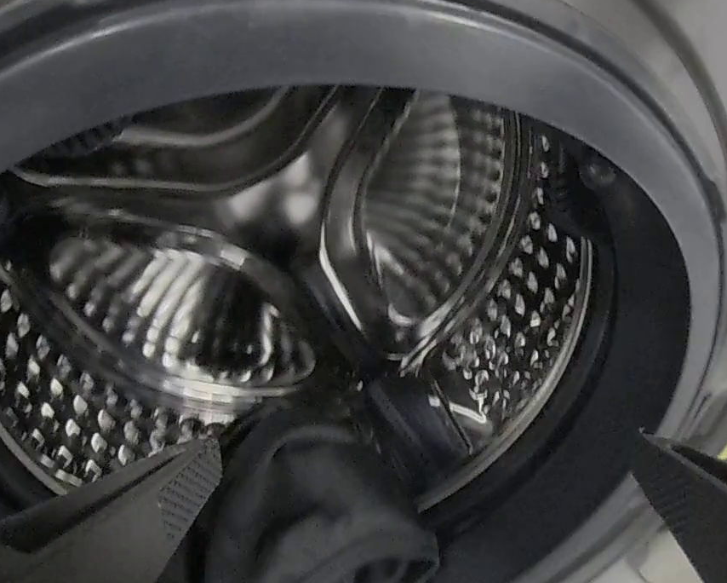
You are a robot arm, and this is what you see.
Is it more than 34 inches from the camera to the steel drum at (162, 318)? Write 1 for yes and 0 for no.
0
Is the spot at pixel (6, 250) out past 6 inches from the camera? Write 1 for yes and 0 for no.
1
Find the depth of the spot at pixel (292, 134). Use inches.
Estimated at 13.3 inches.
which is deeper the spot at pixel (254, 239) or the spot at pixel (416, 351)
The spot at pixel (416, 351) is further away.
please estimate depth for the spot at pixel (128, 193)
Use inches.
Its depth is about 13.6 inches.
Could you estimate how far the spot at pixel (685, 0) is from the camera (inches)?
About 2.9 inches from the camera.
I'm checking: the spot at pixel (383, 568) further than 20 inches from the camera? Write 1 for yes and 0 for no.
0
